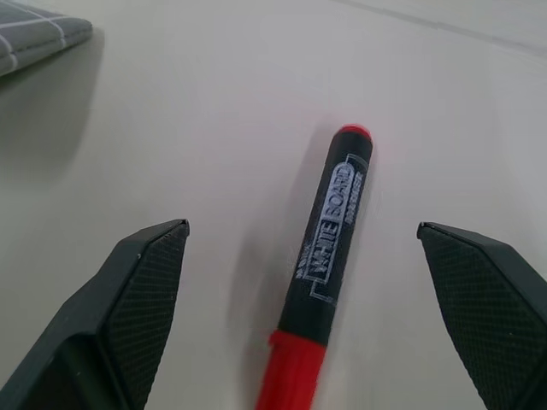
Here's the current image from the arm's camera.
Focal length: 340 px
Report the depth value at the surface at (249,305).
~0.124 m
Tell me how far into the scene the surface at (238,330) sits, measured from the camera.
~0.120 m
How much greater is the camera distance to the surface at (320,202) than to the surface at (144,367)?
~0.062 m
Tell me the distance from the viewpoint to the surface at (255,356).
~0.118 m
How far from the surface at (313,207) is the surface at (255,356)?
~0.058 m
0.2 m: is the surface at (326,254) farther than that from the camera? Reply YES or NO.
NO
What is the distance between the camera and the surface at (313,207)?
~0.133 m
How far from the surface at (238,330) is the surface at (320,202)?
~0.056 m
